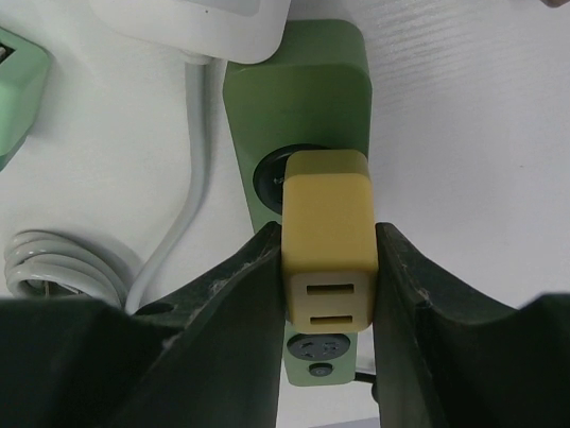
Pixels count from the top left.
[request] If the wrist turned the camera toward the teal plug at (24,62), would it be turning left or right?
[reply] left
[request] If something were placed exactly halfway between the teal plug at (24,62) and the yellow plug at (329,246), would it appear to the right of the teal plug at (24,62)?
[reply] yes
